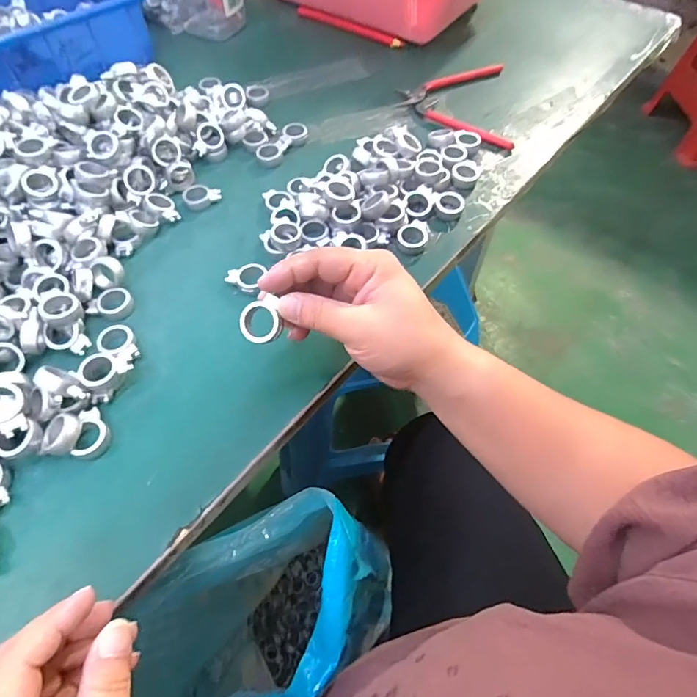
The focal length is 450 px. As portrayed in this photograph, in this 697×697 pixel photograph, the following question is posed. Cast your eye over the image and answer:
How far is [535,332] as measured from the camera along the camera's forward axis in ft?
4.043

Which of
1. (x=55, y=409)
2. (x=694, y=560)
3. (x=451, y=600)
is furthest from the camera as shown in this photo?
(x=451, y=600)

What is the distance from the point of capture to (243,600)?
25.30 inches

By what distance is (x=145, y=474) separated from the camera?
11.41 inches

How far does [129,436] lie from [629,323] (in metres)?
1.272

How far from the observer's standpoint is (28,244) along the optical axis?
356 mm

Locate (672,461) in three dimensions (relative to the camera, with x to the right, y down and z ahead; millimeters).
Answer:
(204, 71, 287)

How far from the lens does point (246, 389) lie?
32.7 centimetres

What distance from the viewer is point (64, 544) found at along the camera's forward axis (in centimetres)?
27.1

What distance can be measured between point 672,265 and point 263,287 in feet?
4.664

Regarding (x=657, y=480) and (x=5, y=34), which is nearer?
(x=657, y=480)

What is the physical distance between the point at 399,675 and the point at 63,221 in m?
0.400

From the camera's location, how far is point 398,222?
391mm

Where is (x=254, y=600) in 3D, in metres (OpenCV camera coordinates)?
(-0.138, 0.373, 0.673)

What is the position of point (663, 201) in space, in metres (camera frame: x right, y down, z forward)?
(0.960, -0.448, 1.385)

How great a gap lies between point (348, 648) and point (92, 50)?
0.724 metres

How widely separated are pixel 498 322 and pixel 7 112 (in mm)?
1138

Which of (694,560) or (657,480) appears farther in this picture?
(657,480)

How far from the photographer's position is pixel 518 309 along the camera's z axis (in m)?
1.249

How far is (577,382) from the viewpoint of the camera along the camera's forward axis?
1191 mm

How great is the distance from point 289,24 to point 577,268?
956mm

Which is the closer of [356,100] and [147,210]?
[147,210]

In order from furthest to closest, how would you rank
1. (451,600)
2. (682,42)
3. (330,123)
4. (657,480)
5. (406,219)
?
(682,42) > (330,123) > (451,600) > (406,219) > (657,480)
